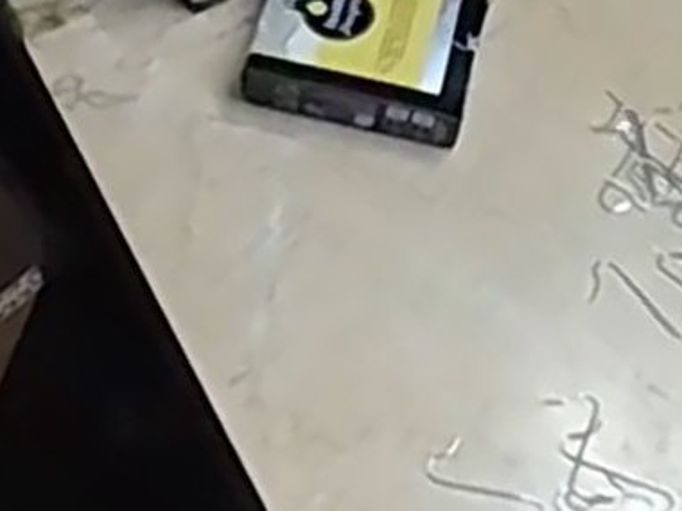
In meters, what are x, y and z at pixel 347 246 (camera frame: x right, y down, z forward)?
(0.002, -0.003, 0.437)

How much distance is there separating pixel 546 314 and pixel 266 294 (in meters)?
0.084

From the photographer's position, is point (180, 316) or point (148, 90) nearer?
point (180, 316)

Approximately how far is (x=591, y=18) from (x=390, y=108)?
0.302ft

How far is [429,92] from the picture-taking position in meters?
0.447

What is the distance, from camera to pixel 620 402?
41.3 cm

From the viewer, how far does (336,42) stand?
451 millimetres

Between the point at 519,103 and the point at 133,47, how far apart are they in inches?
5.12

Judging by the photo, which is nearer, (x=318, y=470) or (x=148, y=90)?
(x=318, y=470)

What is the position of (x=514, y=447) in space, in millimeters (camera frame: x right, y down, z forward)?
(49, 54, 404)

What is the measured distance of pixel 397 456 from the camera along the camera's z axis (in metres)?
0.400

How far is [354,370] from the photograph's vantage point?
0.414m

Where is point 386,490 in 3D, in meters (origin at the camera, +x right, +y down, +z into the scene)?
(0.013, 0.065, 0.394)

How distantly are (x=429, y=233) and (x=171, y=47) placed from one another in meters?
0.110

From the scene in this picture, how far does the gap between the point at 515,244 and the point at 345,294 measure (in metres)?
0.056

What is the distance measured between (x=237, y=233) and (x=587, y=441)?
0.122m

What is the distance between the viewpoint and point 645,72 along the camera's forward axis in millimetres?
481

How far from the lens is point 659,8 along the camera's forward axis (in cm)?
49.9

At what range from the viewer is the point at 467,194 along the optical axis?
0.449 metres

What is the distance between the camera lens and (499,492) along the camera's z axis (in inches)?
15.59
